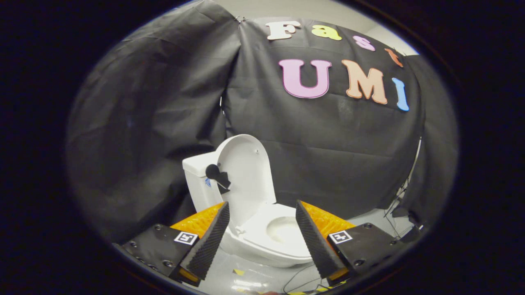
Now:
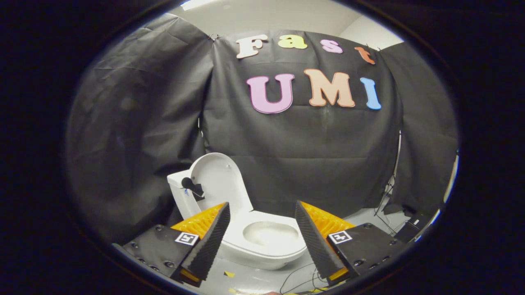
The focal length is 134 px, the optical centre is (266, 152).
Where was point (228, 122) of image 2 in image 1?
[254, 103]
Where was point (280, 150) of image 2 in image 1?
[310, 139]
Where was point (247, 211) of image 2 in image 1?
[271, 203]
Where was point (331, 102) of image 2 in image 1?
[366, 96]
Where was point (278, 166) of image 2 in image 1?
[306, 156]
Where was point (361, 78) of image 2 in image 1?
[392, 78]
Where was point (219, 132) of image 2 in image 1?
[243, 113]
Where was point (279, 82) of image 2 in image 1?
[315, 67]
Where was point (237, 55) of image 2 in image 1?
[268, 37]
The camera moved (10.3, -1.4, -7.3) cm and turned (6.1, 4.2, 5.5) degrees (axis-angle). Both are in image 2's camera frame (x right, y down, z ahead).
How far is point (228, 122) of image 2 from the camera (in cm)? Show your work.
Same point in image 1: (254, 103)
Lens distortion: too large to triangulate
Depth by eye ≈ 85.0 cm
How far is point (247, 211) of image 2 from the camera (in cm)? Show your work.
Same point in image 1: (271, 203)
Lens distortion: too large to triangulate
Depth by eye ≈ 67.8 cm
